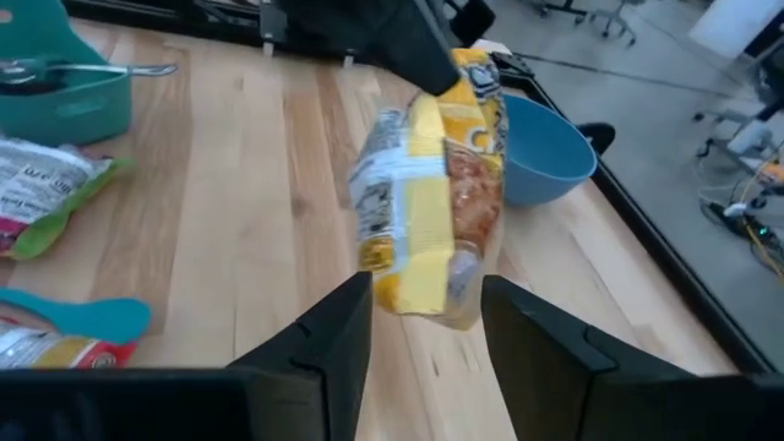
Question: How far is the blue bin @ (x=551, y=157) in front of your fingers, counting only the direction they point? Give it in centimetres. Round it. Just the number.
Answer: 37

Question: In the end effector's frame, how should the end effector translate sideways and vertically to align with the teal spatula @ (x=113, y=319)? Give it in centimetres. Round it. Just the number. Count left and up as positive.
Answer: [18, -8]

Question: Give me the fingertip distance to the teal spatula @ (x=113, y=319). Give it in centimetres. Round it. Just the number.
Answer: 22

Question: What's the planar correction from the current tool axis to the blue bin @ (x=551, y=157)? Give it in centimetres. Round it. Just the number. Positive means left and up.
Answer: [-18, -4]

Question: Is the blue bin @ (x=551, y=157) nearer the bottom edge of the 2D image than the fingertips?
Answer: no

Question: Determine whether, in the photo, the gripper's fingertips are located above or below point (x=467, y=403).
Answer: above

